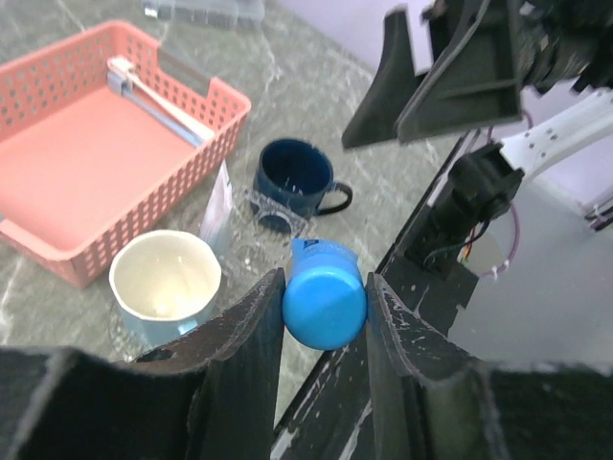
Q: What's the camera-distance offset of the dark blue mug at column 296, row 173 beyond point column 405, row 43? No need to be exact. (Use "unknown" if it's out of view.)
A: 234mm
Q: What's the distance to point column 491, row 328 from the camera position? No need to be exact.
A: 541mm
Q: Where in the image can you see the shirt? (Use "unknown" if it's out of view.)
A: unknown
